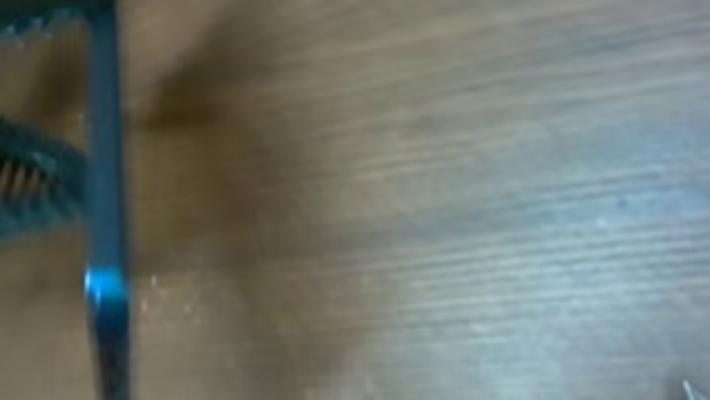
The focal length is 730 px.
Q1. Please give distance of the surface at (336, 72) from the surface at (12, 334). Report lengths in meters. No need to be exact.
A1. That's roughly 0.18m.

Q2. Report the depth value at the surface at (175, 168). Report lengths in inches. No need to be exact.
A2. 12in.

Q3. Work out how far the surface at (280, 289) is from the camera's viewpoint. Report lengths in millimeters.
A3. Approximately 274mm.

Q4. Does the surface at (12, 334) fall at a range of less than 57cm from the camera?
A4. yes

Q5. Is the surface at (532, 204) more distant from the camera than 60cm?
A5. no

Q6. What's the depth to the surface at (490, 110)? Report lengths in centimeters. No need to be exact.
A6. 27cm, roughly.

